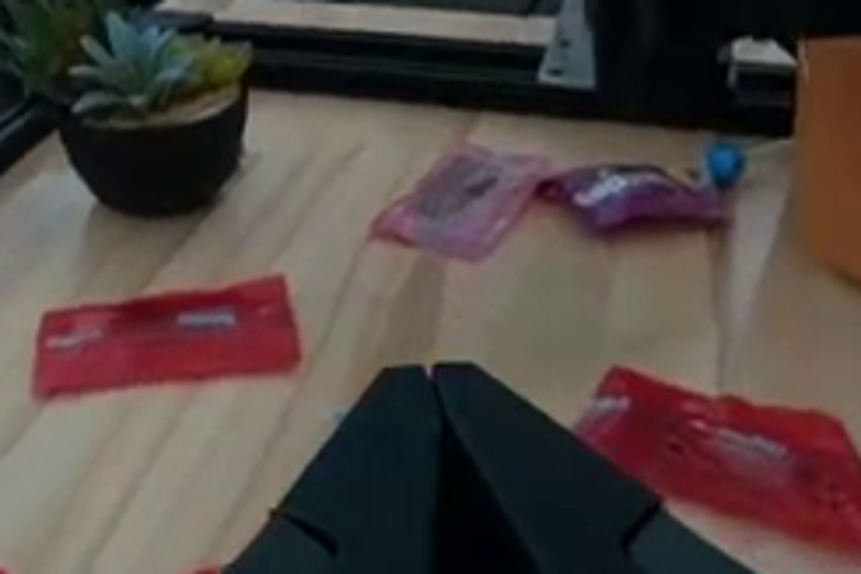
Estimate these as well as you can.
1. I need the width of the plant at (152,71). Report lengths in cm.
4.7 centimeters
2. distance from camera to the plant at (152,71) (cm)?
54.1 centimeters
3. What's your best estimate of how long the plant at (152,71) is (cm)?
6.8 centimeters
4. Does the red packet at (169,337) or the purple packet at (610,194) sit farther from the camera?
the purple packet
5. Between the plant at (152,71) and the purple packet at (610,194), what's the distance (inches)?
9.3 inches
